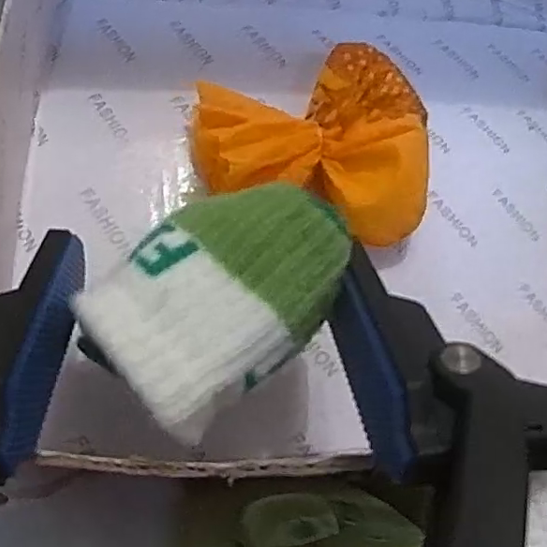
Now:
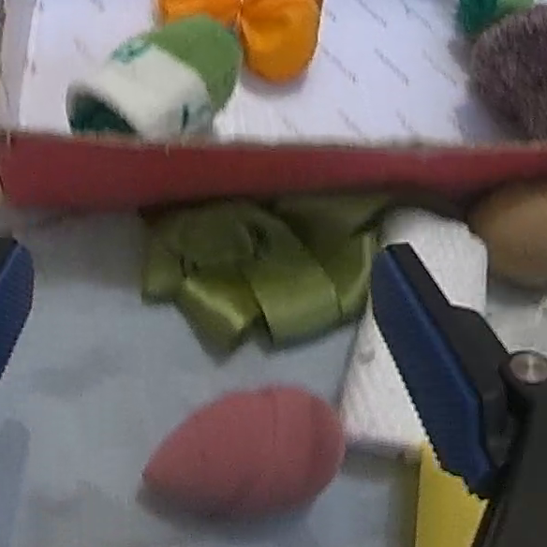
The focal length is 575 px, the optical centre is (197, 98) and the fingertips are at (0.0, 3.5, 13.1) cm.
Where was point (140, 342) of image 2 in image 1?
out of view
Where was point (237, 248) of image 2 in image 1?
[317, 531]
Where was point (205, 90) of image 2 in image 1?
[283, 331]
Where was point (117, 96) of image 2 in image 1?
[141, 362]
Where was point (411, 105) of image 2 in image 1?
[541, 272]
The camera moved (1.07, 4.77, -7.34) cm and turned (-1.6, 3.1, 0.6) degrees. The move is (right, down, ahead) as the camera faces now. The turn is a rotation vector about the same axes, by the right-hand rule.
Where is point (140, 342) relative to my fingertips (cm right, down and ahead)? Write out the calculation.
In image 1: out of view, so can't triangulate
Depth by eye ≈ 16.5 cm
Right of the camera ≈ -1.7 cm
Down from the camera ≈ 7.5 cm
Offset = (right, down, depth) − fingertips = (-1.7, 7.5, 16.5) − (0.0, 3.5, 13.1) = (-1.7, 4.0, 3.4) cm
Between the fingers? no
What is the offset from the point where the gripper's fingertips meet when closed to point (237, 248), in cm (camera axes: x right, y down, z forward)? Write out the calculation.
In image 1: (317, 531)
Lens distortion: too large to triangulate
Depth by eye ≈ 17.8 cm
Right of the camera ≈ 1.3 cm
Down from the camera ≈ 4.8 cm
Offset = (right, down, depth) − fingertips = (1.3, 4.8, 17.8) − (0.0, 3.5, 13.1) = (1.3, 1.3, 4.7) cm
Between the fingers? no
